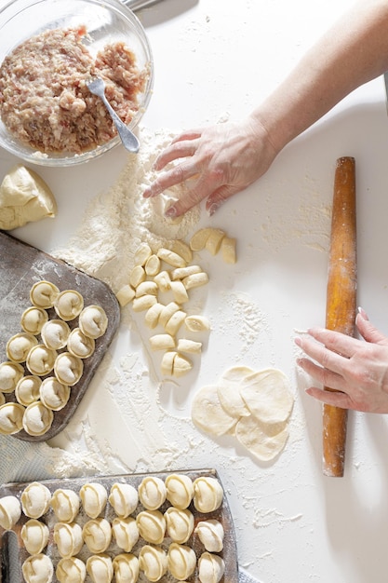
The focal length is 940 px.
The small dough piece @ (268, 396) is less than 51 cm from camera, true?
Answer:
no
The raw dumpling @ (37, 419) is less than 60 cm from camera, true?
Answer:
no
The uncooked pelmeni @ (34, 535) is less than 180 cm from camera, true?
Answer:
yes
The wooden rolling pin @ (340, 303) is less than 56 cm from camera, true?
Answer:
no
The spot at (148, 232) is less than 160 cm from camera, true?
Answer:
yes
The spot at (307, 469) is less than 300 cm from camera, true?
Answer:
yes
